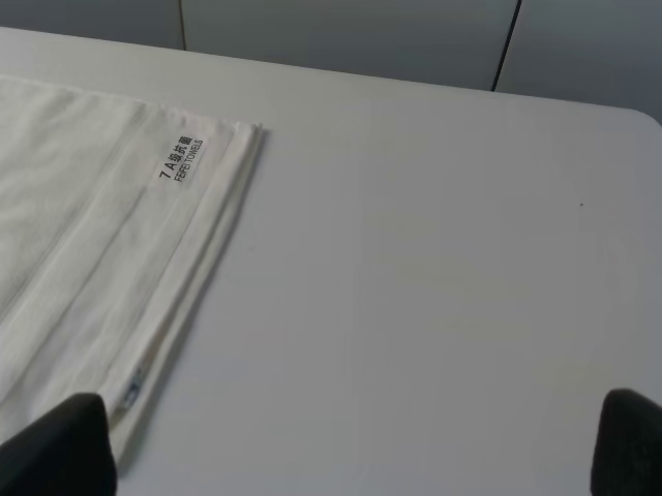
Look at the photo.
Looking at this photo, what's the depth of the point at column 390, row 110? I need it in metres. Roughly is fine.
0.60 meters.

Looking at this photo, what's the depth of the point at column 287, row 376? I need it in metres. Roughly is fine.
0.41 meters.

Looking at this photo, what's the depth of the point at column 118, row 245? I need it in metres. Roughly is fine.
0.46 meters.

Looking at this photo, what's the depth of the point at column 636, row 23? I need it in metres. Roughly is fine.
0.69 meters.

